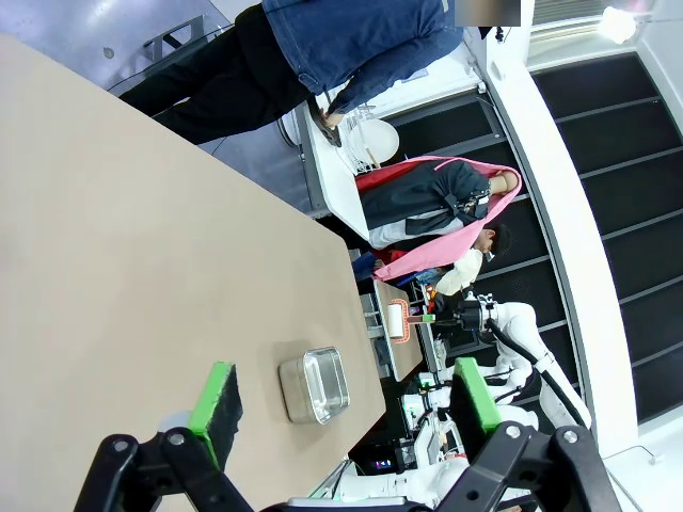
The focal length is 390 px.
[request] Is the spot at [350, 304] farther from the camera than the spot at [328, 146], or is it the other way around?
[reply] The spot at [328, 146]
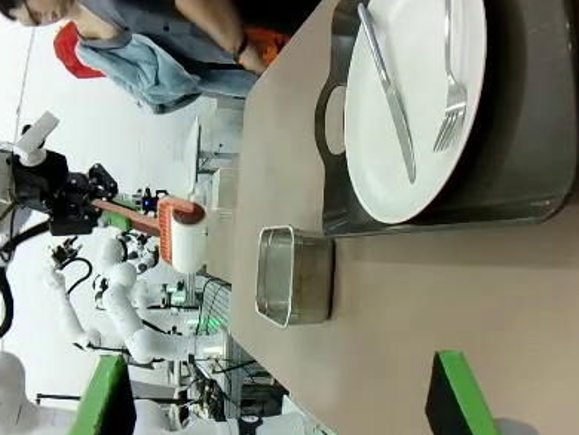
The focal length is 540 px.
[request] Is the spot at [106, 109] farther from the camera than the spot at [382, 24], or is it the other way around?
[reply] The spot at [106, 109]
